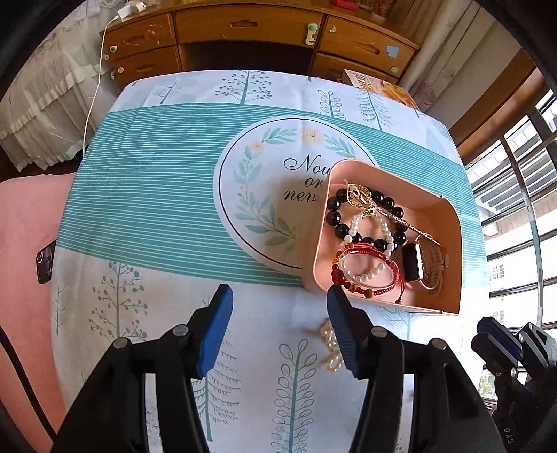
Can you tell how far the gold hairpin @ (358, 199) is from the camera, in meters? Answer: Roughly 0.20 m from the viewpoint.
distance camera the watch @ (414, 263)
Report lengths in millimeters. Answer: It's roughly 193 mm from the lens.
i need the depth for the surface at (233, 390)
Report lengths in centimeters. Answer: Around 16 cm.
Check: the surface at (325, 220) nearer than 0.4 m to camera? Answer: Yes
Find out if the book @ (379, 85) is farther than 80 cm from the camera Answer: No
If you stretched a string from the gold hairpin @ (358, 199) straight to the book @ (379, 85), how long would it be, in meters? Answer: Best guess: 0.54 m.
